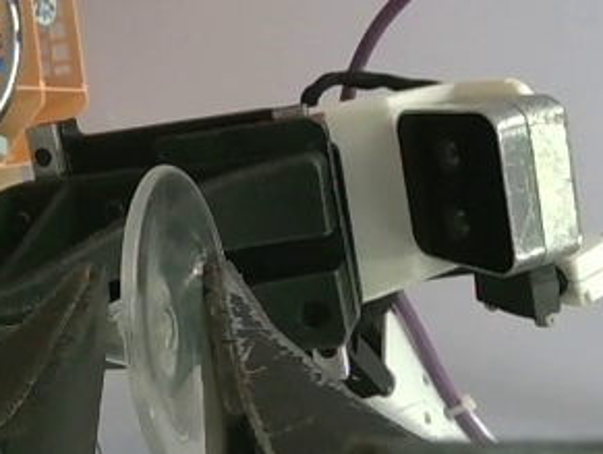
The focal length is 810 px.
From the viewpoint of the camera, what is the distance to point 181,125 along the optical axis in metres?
0.235

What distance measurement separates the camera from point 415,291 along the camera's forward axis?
2.651 feet

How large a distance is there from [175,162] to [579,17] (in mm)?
584

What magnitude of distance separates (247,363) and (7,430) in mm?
31

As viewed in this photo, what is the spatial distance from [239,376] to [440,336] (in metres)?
0.745

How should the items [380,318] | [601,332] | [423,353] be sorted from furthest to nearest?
[601,332]
[423,353]
[380,318]

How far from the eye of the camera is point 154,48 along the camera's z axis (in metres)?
0.779

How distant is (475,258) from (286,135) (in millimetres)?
58

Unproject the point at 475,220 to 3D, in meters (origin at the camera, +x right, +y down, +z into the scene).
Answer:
(0.043, -0.002, 0.212)

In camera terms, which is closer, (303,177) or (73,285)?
(73,285)

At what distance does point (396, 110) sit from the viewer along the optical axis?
229 millimetres

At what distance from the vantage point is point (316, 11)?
744 millimetres

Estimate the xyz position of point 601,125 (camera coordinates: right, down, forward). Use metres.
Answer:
(0.260, -0.090, 0.734)

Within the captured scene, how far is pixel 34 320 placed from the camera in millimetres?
108

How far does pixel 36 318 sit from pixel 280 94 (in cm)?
67.8

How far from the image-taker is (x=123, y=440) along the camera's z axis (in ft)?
2.883

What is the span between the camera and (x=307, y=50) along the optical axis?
2.478ft

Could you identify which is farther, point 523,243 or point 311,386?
point 523,243

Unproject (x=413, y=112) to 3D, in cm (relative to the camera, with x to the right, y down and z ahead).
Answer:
(3.0, -3.1, 22.1)

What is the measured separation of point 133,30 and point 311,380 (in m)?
0.735

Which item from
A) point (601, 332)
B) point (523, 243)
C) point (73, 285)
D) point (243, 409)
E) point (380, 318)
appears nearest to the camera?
point (243, 409)

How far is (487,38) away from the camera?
2.394 feet

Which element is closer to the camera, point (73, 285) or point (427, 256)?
point (73, 285)
